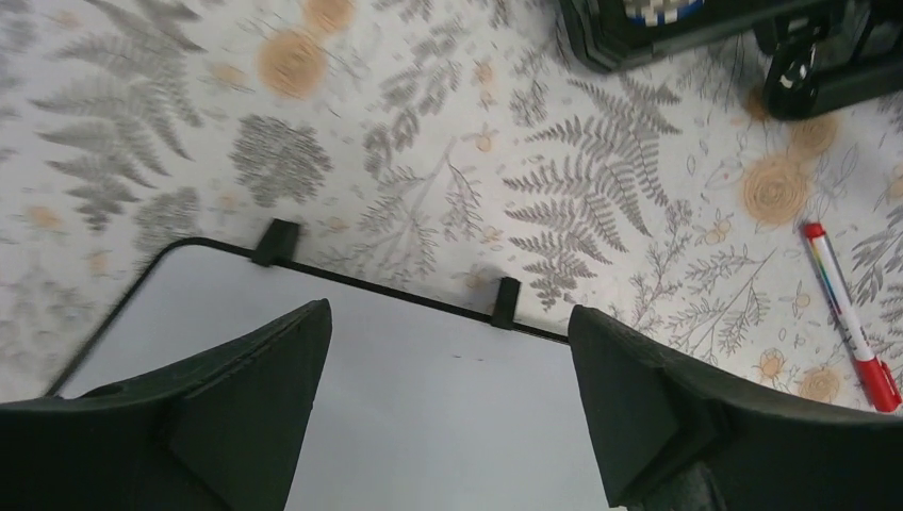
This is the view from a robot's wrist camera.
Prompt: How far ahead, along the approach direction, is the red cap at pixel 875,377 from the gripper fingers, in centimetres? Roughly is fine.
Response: 5 cm

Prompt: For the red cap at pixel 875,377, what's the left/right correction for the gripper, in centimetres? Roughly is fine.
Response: Right 28 cm

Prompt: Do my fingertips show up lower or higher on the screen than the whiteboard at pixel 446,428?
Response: Higher

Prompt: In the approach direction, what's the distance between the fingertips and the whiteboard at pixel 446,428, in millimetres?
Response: 26 mm

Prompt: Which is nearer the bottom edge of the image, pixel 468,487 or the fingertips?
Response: Pixel 468,487

